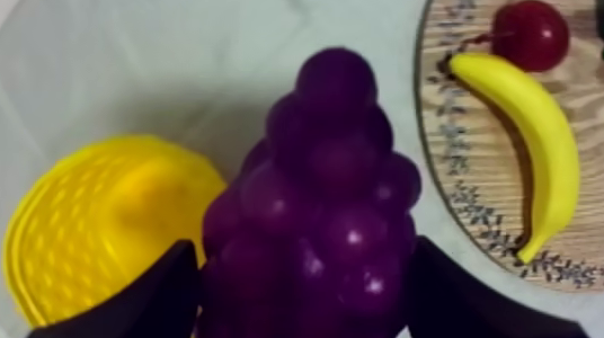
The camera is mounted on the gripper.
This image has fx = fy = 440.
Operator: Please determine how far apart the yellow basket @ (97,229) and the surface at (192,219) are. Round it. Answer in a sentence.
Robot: It's about 4 inches.
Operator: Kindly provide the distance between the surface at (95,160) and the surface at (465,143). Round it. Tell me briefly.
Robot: About 10 inches apart.
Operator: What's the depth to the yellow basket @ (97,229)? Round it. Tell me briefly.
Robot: About 14 inches.
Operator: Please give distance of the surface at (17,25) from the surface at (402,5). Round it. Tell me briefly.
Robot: 14 inches or so.
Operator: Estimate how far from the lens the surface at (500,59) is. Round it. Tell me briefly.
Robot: Estimated at 11 inches.
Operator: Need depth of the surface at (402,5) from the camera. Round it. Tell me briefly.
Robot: Estimated at 12 inches.
